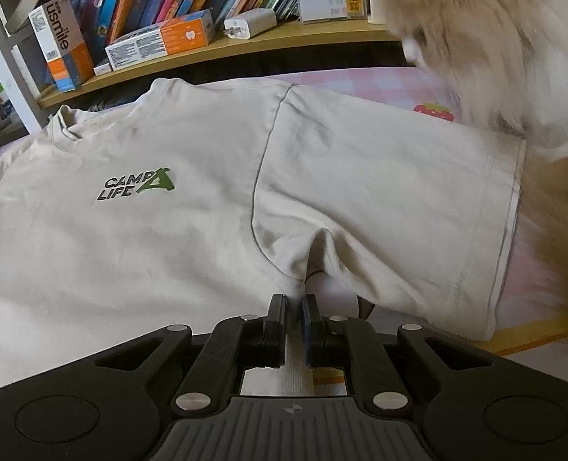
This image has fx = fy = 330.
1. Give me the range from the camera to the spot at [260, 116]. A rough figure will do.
That's 12 in.
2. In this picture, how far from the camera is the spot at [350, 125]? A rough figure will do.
Approximately 11 in.
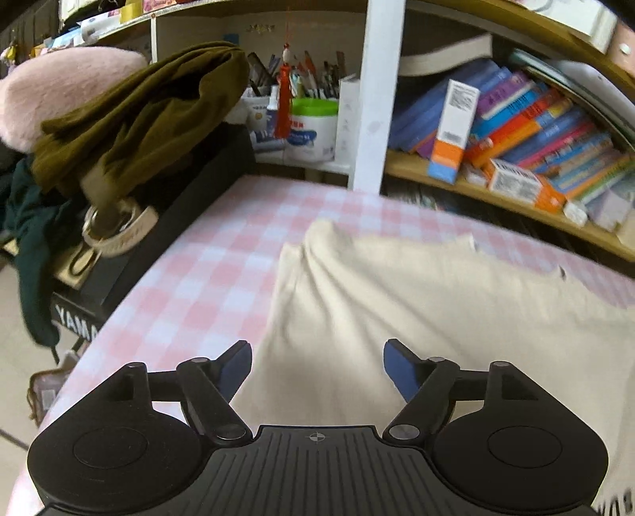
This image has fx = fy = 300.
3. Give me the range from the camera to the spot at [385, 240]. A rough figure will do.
That's 12 in.
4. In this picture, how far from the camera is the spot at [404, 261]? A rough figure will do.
Approximately 11 in.
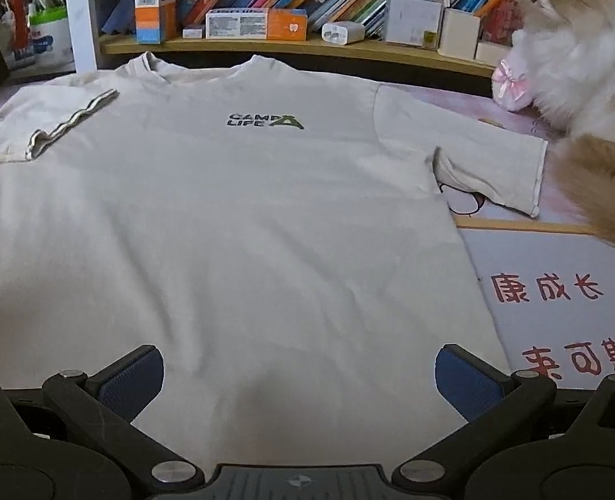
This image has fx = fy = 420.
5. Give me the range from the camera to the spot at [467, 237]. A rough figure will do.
That's 12 in.
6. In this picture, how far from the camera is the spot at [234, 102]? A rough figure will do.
Approximately 18 in.
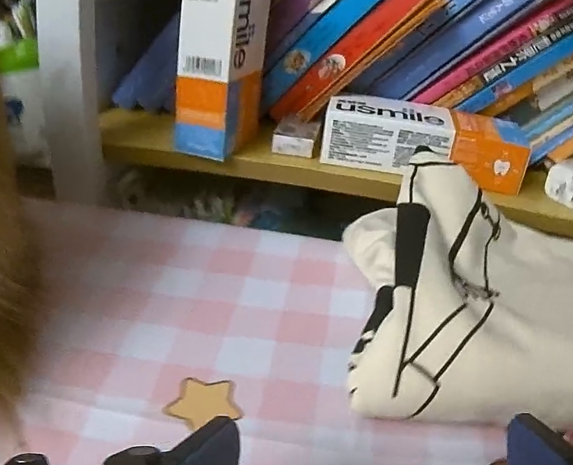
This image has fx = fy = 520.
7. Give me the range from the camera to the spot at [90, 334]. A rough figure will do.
That's 10 in.
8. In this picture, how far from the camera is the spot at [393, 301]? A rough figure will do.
Approximately 9 in.
